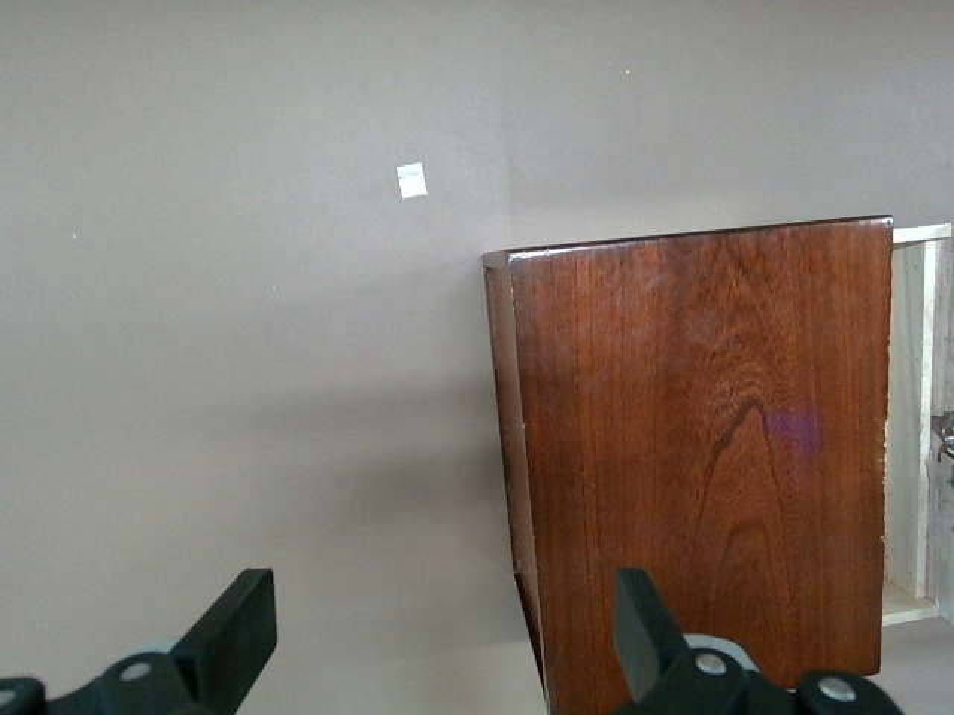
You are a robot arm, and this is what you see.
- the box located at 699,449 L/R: Right
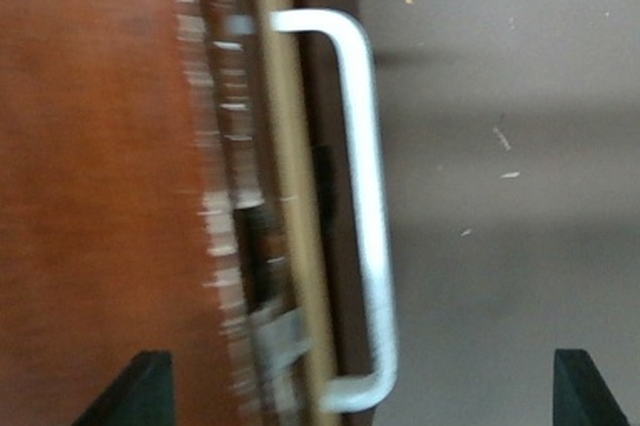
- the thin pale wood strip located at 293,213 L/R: Left
